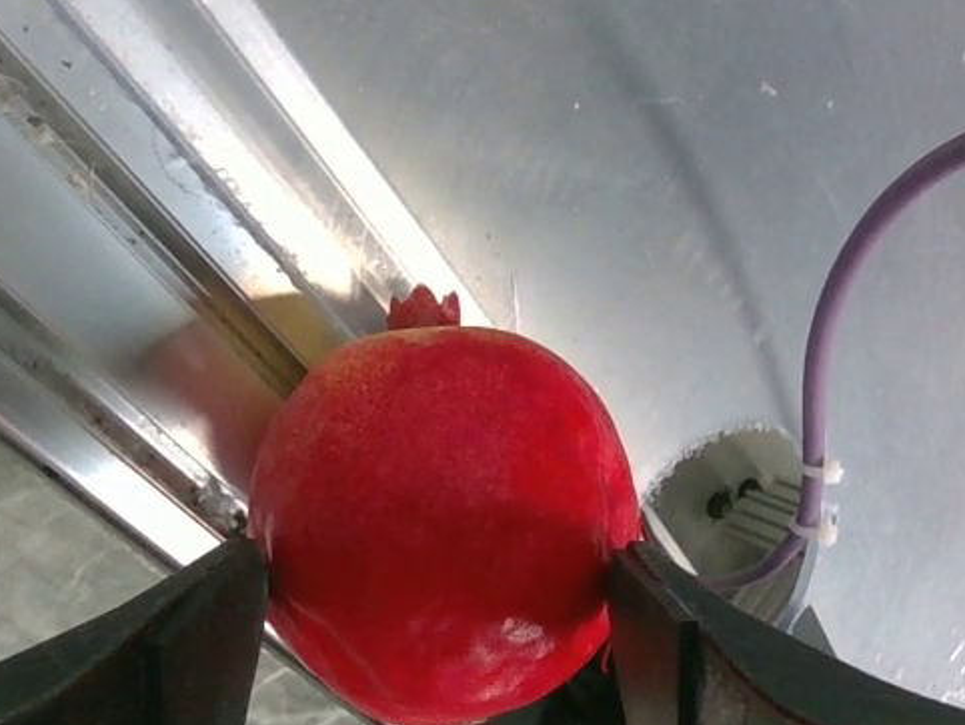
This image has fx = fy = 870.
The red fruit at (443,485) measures 6.7 centimeters across.
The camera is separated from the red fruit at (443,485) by 13.5 centimeters.
